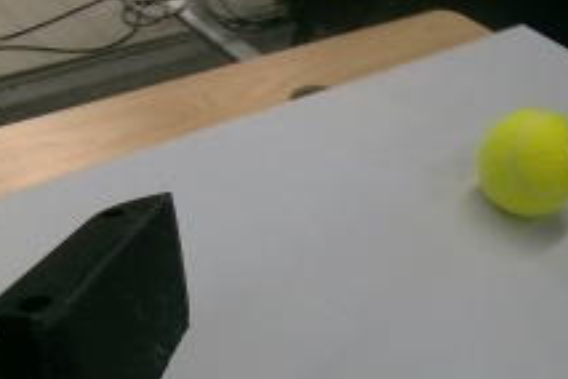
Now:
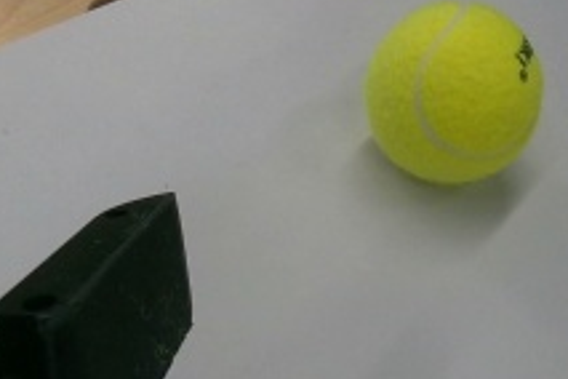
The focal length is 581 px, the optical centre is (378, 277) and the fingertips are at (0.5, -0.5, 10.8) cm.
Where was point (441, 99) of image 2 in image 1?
[526, 160]
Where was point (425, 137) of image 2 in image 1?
[514, 182]
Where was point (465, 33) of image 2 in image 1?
[542, 125]
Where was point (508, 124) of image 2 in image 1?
[565, 178]
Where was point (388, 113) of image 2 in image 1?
[492, 167]
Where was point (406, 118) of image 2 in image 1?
[503, 170]
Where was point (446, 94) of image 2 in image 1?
[530, 158]
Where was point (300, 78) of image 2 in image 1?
[430, 148]
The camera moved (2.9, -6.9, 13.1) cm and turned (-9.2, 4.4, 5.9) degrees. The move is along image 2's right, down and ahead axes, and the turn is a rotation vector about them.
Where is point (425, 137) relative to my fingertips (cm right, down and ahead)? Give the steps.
Same point in image 1: (514, 182)
Lens distortion: small
Corrected for the turn = (514, 182) rotated by (9.2, -4.4, -5.9) degrees = (457, 73)
Shift in y = 73 - 137 = -64 px
Pixels from centre = 73 - 277 = -204 px
Depth = (focal length * move down - pixels from centre * move ahead) / shift = (581 * (-6.9) - (-204) * 13.1) / (-64) = (-4008.9 - (-2672.4)) / (-64) = -1336.5 / (-64) = 20.9 cm
Right of the camera = (x - centre x) * depth / focal length = (425 - 378) * 20.9 / 581 = 1.7 cm
Down from the camera = (y - centre y) * depth / focal length = (137 - 277) * 20.9 / 581 = -5.0 cm
Offset = (right, down, depth) - fingertips = (1.7, -5.0, 20.9) - (0.5, -0.5, 10.8) = (1.2, -4.5, 10.1) cm
Between the fingers? no
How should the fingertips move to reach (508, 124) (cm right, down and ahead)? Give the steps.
Same point in image 1: (565, 178)
Lens distortion: small
Corrected for the turn = (565, 178) rotated by (9.2, -4.4, -5.9) degrees = (508, 65)
Shift in y = 65 - 124 = -59 px
Pixels from centre = 65 - 277 = -212 px
Depth = (focal length * move down - pixels from centre * move ahead) / shift = (581 * (-6.9) - (-212) * 13.1) / (-59) = (-4008.9 - (-2777.2)) / (-59) = -1231.7 / (-59) = 20.9 cm
Right of the camera = (x - centre x) * depth / focal length = (508 - 378) * 20.9 / 581 = 4.7 cm
Down from the camera = (y - centre y) * depth / focal length = (124 - 277) * 20.9 / 581 = -5.5 cm
Offset = (right, down, depth) - fingertips = (4.7, -5.5, 20.9) - (0.5, -0.5, 10.8) = (4.2, -5.0, 10.1) cm
Between the fingers? no
